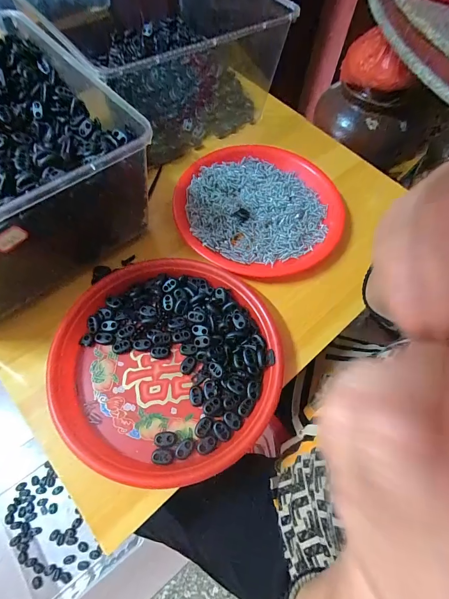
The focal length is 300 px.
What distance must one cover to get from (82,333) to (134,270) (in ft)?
0.306

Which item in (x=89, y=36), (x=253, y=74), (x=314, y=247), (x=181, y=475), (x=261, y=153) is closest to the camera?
(x=181, y=475)

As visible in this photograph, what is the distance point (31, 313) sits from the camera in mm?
353

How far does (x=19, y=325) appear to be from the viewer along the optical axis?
34.2 cm

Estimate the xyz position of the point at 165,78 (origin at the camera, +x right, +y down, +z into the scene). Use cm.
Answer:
(-9.3, -34.7, 49.5)

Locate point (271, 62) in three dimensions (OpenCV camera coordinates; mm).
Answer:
(98, -487, 650)

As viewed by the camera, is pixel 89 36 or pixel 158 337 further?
pixel 89 36

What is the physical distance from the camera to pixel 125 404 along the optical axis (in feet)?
1.030

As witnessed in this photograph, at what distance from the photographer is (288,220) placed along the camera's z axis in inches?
16.61

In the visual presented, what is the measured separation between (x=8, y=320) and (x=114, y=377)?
141mm

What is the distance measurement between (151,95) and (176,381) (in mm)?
455

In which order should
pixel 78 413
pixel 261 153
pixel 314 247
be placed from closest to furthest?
pixel 78 413, pixel 314 247, pixel 261 153

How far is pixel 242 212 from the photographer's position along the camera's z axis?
421mm

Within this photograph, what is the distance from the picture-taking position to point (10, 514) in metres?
0.675

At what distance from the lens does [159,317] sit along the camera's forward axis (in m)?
0.349

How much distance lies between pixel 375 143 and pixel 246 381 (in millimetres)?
1105

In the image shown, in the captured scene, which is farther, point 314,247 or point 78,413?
point 314,247

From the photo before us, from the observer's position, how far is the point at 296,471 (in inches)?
12.39

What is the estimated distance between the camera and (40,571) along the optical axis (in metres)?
0.630

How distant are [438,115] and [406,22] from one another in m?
0.555

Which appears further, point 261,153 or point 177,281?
point 261,153

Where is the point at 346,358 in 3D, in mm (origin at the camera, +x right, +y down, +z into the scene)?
(170, 83, 414)

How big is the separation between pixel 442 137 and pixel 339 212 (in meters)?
1.047
